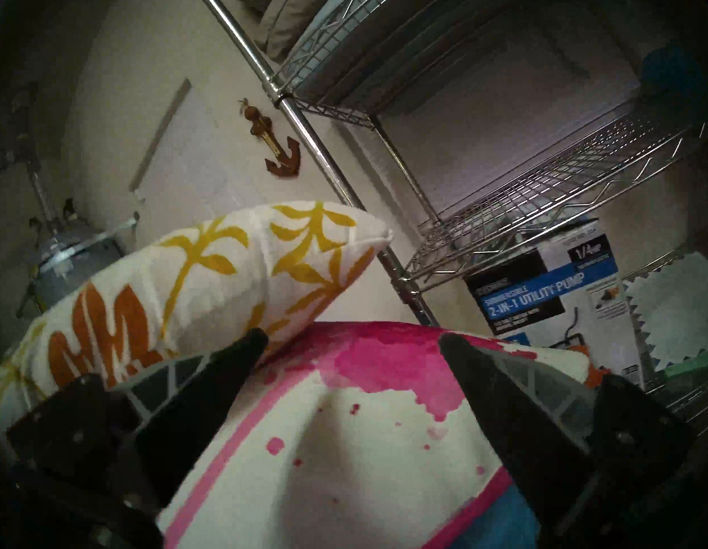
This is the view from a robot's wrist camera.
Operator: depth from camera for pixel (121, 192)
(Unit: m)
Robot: 1.516 m.
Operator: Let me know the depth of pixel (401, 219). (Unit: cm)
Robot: It's about 90.3 cm away.
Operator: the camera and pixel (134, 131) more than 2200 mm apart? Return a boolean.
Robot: false
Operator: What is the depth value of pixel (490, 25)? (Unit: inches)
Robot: Estimated at 21.0 in.
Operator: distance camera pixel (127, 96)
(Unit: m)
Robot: Around 1.207 m.
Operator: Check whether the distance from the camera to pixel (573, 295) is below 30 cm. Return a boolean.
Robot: false
